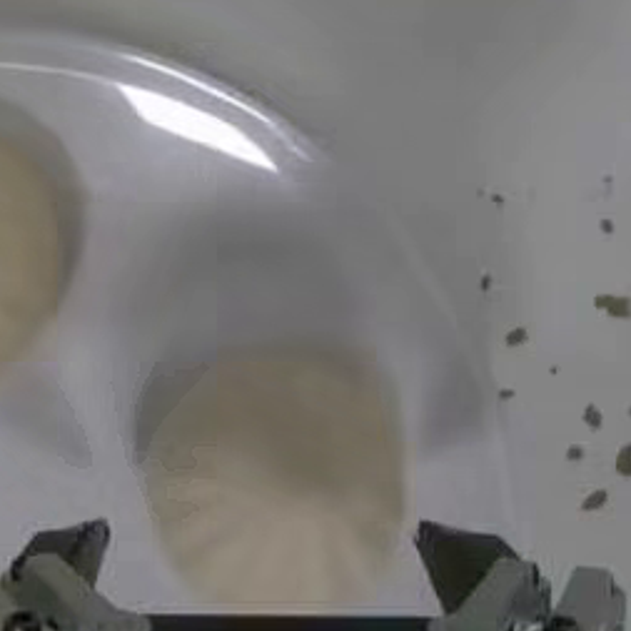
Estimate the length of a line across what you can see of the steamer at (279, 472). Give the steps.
True span: about 8.7 cm
Edge pixels: (140, 472), (405, 472)
Span in pixels = 405 - 140 = 265 px
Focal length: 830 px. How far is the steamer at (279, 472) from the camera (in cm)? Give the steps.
Depth = focal length * true span / span in pixels = 830 * 8.7 / 265 = 27.2 cm
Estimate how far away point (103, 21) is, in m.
0.28
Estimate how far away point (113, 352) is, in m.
0.27
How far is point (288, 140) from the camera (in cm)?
27.0
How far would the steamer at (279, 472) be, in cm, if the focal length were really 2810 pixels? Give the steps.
Depth = focal length * true span / span in pixels = 2810 * 8.7 / 265 = 92.3 cm
